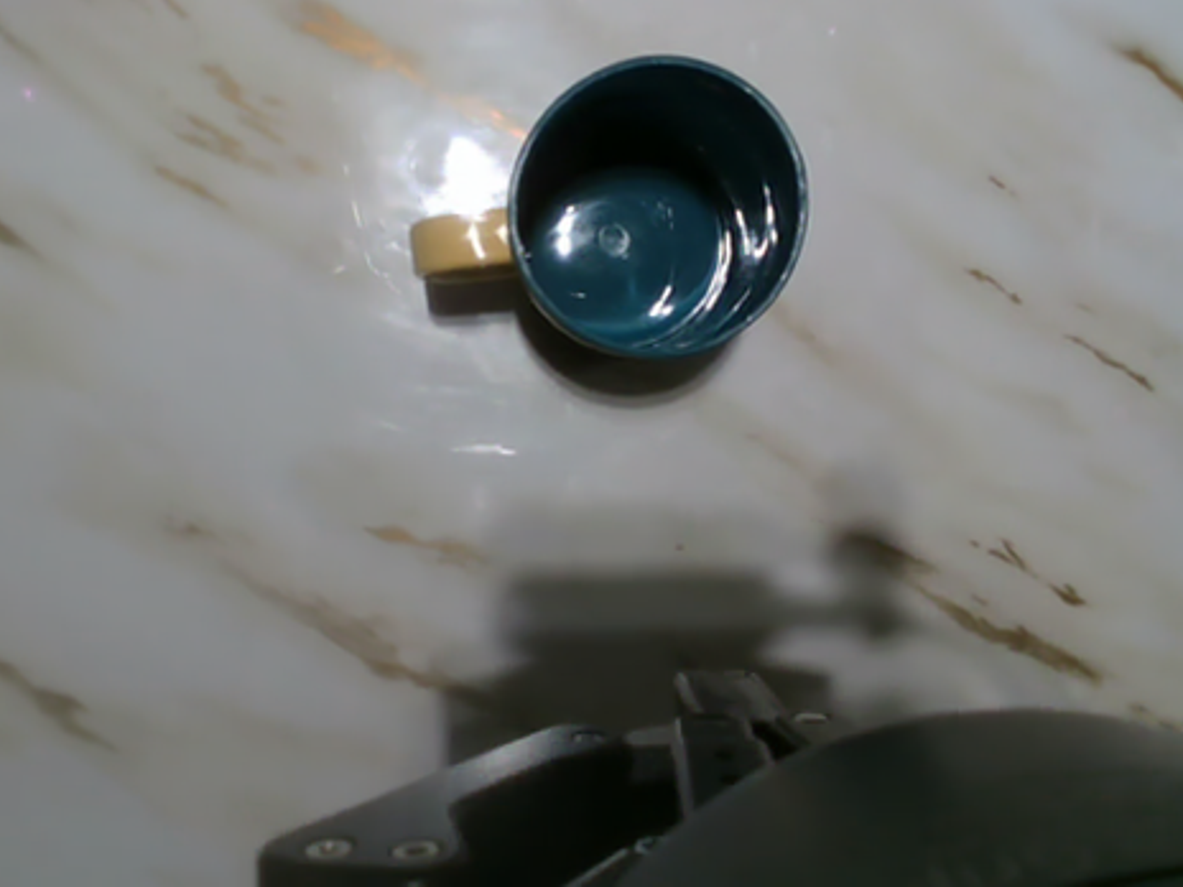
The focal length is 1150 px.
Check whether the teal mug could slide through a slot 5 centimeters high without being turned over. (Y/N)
N
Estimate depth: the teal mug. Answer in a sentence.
The teal mug appears at a camera distance of 41.8 centimeters.
